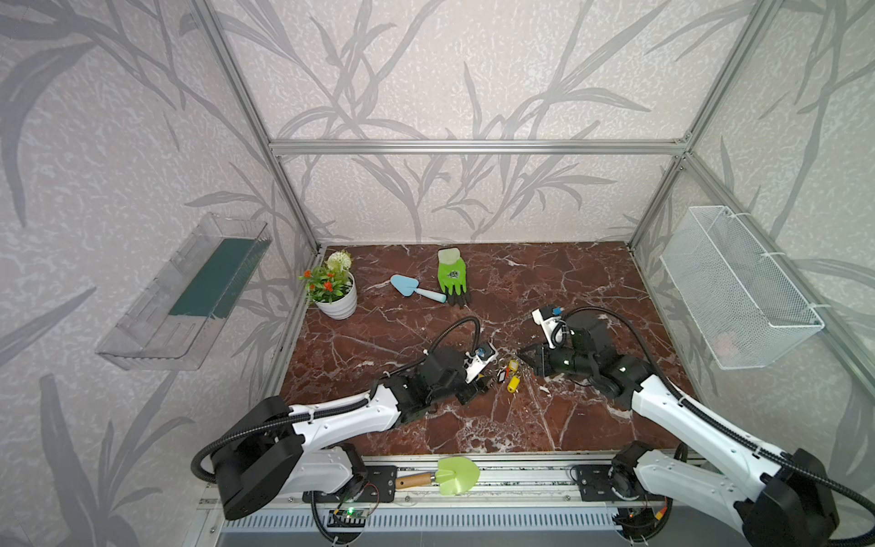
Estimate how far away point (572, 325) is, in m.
0.625
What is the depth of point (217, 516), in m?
0.714
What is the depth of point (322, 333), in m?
1.002
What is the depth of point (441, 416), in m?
0.851
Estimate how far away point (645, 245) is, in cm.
121.0
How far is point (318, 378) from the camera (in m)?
0.912
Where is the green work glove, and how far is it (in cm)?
(452, 270), 113.5 cm
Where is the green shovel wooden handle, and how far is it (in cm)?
(454, 476), 75.2 cm
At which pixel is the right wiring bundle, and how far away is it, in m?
(633, 523), 0.751 m
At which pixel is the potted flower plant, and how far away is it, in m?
(331, 286), 0.918 m
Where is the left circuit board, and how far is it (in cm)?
(343, 517), 72.6 cm
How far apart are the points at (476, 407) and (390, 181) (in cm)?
72.0
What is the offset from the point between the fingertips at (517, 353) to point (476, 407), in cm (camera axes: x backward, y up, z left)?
-7.8, -15.7, 9.2
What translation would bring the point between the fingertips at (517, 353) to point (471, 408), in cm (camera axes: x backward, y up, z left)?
-7.7, -16.0, 10.3
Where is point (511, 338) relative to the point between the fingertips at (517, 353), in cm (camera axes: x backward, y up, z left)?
-20.7, -0.4, -1.9
